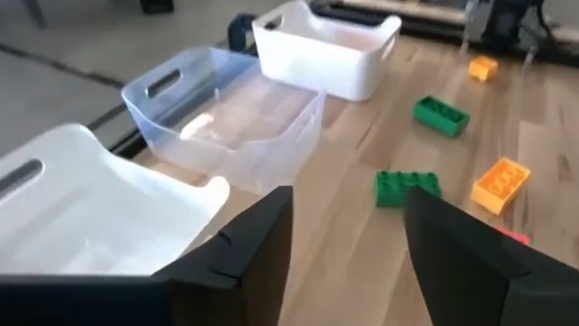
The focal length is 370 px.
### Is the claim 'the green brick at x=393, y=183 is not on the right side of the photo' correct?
no

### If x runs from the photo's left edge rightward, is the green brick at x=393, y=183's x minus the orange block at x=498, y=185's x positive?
no

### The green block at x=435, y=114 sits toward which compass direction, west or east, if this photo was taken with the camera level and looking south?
west

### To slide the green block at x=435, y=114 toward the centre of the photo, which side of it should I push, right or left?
right

